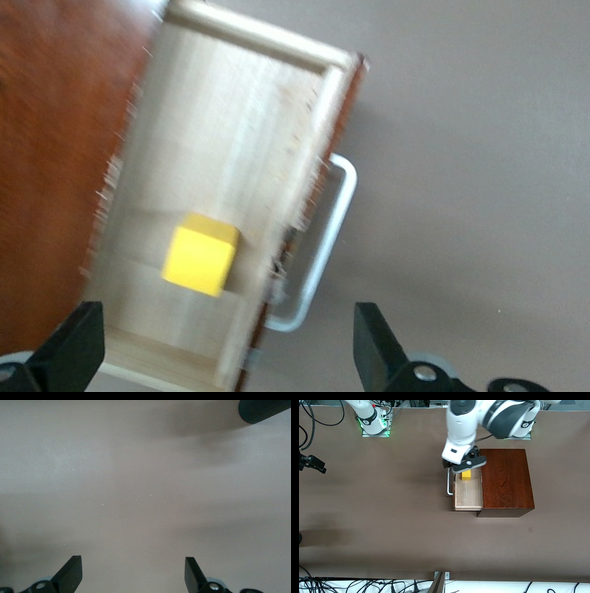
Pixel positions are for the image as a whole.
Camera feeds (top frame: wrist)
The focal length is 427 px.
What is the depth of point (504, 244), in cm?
50.7
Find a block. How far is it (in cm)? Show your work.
Position in the image: (201, 254)
Endpoints: (189, 287), (212, 219)
Apparent size = sqrt((212 - 189)^2 + (287 - 219)^2) = 72 px
Physical size: about 6.2 cm
Depth = focal length * physical size / apparent size = 427 * 6.2 / 72 = 36.8 cm
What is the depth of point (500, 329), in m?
0.521
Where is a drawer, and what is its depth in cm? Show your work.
Position in the image: (222, 129)
Endpoints: (138, 383), (269, 25)
Apparent size = sqrt((269 - 138)^2 + (383 - 25)^2) = 381 px
Physical size: about 32.4 cm
Depth = focal length * physical size / apparent size = 427 * 32.4 / 381 = 36.3 cm
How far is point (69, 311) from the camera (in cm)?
31.8
